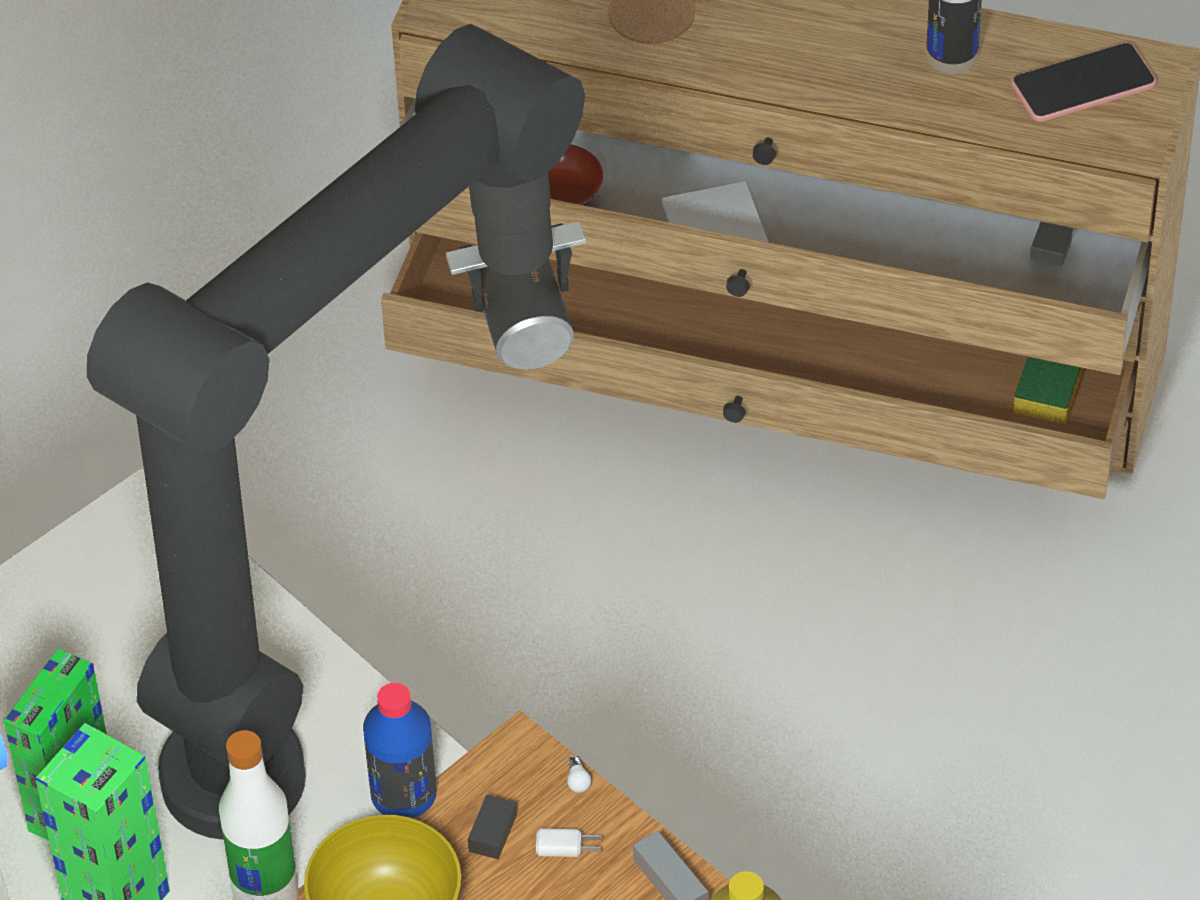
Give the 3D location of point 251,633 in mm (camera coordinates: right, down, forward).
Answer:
(-308, 162, 3711)

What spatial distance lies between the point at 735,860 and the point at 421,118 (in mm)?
1335

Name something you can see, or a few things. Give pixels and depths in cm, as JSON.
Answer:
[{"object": "box", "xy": [102, 821], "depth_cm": 364.9}, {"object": "bottle", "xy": [256, 826], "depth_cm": 369.8}]

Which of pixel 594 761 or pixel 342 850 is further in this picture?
pixel 594 761

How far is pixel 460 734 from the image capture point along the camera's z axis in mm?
4819

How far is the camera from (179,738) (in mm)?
3898

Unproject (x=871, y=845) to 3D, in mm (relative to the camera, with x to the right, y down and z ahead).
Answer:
(304, 443, 4708)

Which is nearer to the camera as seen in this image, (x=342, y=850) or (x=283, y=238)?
(x=283, y=238)

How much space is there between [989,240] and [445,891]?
1374 millimetres

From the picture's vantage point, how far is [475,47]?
12.077 ft

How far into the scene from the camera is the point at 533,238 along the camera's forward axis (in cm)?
381.5

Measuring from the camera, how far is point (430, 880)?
3.812 metres

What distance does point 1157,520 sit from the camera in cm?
499.6

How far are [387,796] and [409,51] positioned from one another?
4.088 feet

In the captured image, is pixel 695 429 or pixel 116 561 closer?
pixel 116 561

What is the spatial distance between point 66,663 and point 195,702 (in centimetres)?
12.6

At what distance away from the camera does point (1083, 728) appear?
15.762ft

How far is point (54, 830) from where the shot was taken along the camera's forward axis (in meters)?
3.708
